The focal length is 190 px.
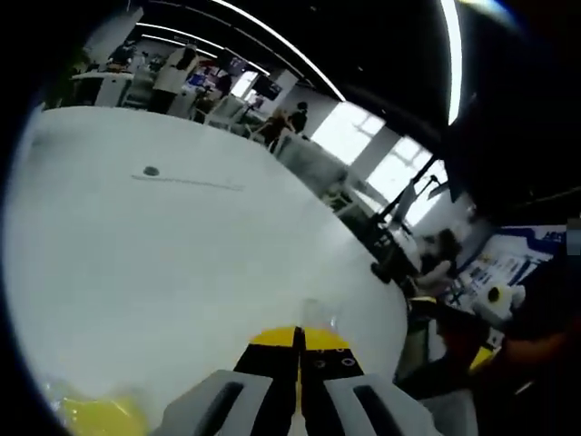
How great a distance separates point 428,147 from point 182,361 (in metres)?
4.94

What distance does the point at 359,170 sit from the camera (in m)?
4.38

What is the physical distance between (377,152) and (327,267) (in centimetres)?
461.6

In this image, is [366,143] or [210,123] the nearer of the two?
[210,123]

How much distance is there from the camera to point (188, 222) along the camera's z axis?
0.28 m

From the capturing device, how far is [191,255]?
24.0 centimetres

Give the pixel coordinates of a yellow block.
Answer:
[90, 414]

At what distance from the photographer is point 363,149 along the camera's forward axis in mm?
4286

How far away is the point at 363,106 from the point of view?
4.06 metres

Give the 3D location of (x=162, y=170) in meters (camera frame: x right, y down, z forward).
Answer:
(-0.302, -0.145, 0.325)

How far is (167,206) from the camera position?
0.27 metres

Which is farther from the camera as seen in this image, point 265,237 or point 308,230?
point 308,230

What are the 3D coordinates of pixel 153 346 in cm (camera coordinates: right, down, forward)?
(-14.5, 10.9, 12.4)

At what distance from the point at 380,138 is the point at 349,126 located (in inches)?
35.67

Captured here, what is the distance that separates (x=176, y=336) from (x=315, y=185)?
959mm

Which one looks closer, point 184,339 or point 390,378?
point 184,339

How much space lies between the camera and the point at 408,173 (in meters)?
3.78

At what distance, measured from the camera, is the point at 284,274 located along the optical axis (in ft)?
1.11
